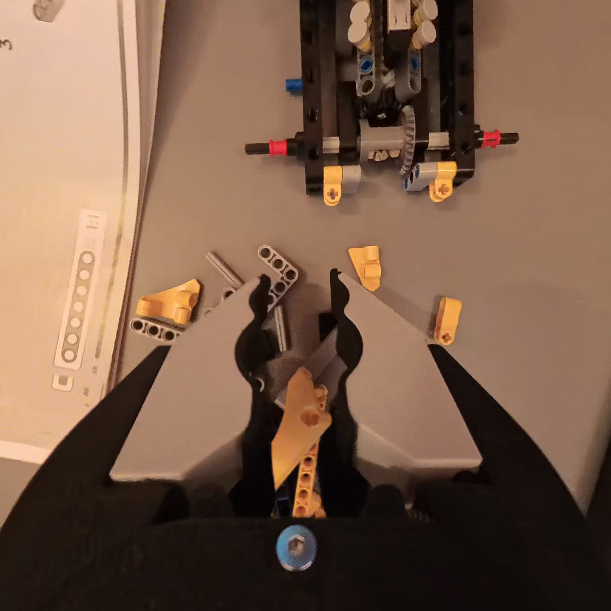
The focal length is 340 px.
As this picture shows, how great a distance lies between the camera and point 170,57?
0.555 ft

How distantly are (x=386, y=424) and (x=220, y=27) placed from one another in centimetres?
19.8

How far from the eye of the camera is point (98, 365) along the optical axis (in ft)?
0.565

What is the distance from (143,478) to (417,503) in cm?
5.1

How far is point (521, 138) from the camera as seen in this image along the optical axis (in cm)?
17.4

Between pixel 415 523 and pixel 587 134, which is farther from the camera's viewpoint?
pixel 587 134

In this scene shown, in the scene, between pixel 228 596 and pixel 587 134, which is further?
pixel 587 134

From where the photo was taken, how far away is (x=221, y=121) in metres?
0.171

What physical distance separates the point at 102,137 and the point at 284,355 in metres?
0.134

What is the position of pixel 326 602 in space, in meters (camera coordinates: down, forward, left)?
(0.039, 0.044, -0.003)

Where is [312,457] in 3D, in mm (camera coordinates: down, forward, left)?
(71, 159, -4)

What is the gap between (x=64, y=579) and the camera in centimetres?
4.9

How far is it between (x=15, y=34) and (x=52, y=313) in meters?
0.121

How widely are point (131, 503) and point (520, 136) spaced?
0.709 feet

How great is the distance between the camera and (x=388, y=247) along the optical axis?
0.175 metres

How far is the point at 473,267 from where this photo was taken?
6.95 inches

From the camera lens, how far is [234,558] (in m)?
0.048

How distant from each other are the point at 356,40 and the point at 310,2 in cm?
3.5

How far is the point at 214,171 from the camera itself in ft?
0.565

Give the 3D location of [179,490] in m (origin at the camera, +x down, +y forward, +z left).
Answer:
(0.033, 0.062, 0.023)

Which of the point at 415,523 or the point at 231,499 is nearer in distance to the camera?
the point at 415,523
